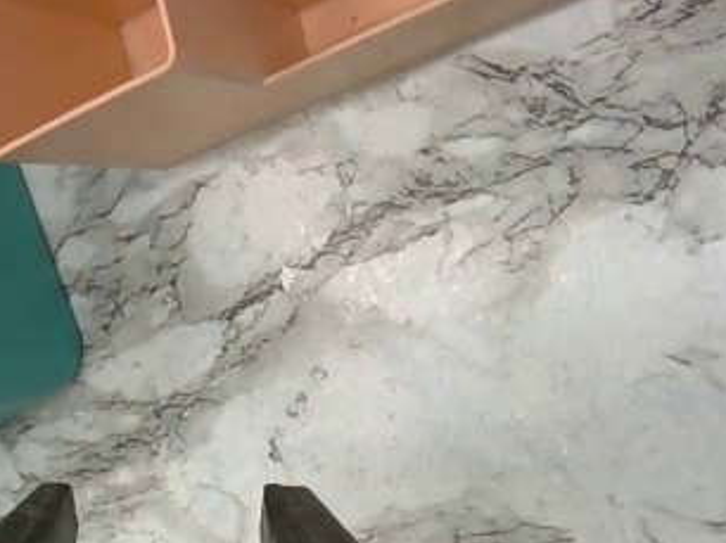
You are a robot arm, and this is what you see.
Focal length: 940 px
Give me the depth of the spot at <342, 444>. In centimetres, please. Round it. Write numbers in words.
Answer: thirty-four centimetres
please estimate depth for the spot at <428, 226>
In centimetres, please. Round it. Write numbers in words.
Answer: thirty-two centimetres
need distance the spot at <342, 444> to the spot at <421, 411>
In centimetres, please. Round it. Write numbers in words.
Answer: three centimetres
